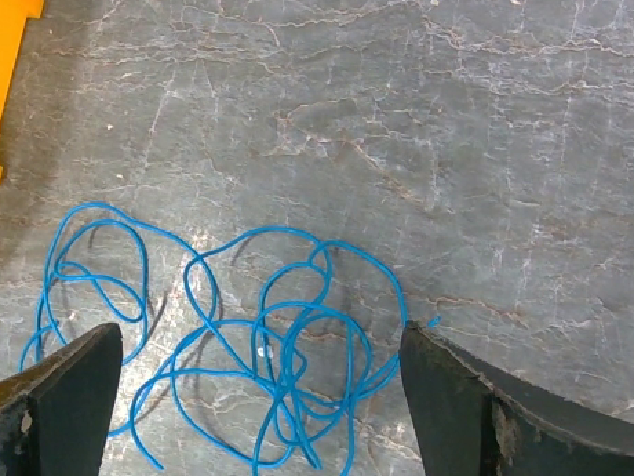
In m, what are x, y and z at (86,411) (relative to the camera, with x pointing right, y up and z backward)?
(-0.052, -0.039, -0.114)

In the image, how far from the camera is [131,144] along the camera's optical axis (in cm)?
26.3

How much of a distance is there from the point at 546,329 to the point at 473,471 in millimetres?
153

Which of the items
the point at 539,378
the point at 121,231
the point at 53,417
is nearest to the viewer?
the point at 53,417

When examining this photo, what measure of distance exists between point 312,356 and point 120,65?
0.567ft

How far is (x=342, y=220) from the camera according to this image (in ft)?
0.82

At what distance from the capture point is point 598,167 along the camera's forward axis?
0.804 feet

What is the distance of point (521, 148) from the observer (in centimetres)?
24.9

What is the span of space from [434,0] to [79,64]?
0.18 metres

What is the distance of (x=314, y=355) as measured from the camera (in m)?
0.24

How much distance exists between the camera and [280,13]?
0.27 metres

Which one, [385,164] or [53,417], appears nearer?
[53,417]

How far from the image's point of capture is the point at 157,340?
25.0cm

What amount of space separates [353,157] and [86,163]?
13.3 centimetres

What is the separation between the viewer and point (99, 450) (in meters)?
0.12

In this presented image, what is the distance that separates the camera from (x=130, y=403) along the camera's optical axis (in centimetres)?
24.7

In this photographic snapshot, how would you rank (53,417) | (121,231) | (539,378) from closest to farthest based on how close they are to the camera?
(53,417) → (539,378) → (121,231)

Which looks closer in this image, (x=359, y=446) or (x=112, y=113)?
(x=359, y=446)

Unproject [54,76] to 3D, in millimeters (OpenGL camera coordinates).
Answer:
(-136, 83, -271)

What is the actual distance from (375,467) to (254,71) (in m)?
0.19

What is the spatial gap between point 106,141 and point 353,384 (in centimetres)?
16.8

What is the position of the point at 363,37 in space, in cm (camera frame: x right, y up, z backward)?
(2.1, 9.3, -26.0)
